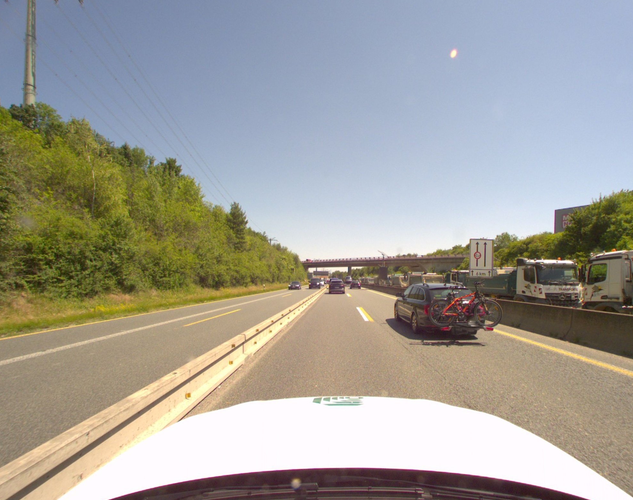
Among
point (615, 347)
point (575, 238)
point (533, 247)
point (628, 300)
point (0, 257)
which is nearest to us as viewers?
point (615, 347)

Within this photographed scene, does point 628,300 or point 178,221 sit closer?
point 628,300

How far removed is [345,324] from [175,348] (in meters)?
5.48

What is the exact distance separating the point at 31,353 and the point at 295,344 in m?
5.60

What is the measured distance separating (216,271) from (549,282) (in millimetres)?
29337

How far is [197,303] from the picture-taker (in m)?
21.7

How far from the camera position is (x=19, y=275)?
1399 centimetres

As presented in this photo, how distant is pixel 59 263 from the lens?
1531 cm

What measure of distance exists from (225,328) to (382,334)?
4.90m

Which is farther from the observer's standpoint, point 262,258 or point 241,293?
point 262,258

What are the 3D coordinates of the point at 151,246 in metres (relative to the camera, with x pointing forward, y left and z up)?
(23.59, 11.96, 0.19)

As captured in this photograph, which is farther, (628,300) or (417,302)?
(628,300)

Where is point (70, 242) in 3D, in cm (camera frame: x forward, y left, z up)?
(1597, 1192, 32)

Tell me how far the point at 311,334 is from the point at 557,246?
55.4 m

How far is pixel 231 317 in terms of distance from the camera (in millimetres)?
12884

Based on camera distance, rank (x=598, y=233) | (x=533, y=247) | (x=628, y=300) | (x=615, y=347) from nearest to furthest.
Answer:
1. (x=615, y=347)
2. (x=628, y=300)
3. (x=598, y=233)
4. (x=533, y=247)

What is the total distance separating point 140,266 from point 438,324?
2181 cm

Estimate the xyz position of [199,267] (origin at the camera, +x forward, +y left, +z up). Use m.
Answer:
(30.09, 10.99, -1.67)

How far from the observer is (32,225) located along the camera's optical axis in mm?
14784

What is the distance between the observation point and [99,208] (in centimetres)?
2206

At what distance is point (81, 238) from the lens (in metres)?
16.8

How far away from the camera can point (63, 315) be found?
13017mm

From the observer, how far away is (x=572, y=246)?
145 feet
